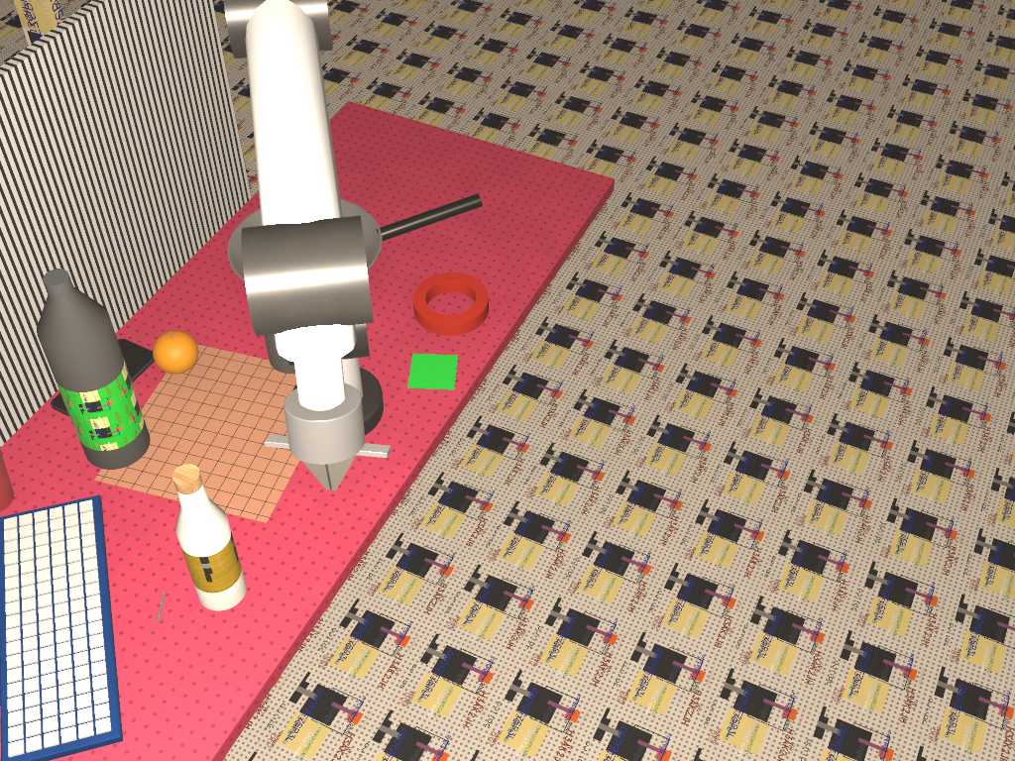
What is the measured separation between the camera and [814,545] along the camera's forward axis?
2.537 metres

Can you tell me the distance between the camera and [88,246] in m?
2.144

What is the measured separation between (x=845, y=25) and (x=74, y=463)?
3102 mm

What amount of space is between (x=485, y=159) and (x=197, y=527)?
0.973m

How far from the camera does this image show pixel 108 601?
4.877 ft

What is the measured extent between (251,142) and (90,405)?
6.864ft

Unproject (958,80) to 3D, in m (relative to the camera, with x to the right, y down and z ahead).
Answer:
(1.378, -0.917, 3.711)

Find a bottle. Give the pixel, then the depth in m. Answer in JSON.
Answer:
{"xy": [91, 375], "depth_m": 1.513}

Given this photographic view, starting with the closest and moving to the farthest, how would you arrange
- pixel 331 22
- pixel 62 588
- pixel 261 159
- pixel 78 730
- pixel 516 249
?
pixel 261 159 → pixel 78 730 → pixel 62 588 → pixel 516 249 → pixel 331 22

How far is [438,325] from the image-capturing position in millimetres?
1806

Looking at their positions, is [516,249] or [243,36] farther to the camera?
[516,249]

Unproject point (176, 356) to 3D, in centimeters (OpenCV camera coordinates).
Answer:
(-47.0, -3.5, 172.4)

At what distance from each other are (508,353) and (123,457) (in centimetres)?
140.0

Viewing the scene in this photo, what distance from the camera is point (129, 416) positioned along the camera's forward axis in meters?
1.600

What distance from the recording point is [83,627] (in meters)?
1.457

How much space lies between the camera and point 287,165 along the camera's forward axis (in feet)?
3.646

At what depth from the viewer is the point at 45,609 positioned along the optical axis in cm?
147.4

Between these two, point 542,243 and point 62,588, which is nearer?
point 62,588
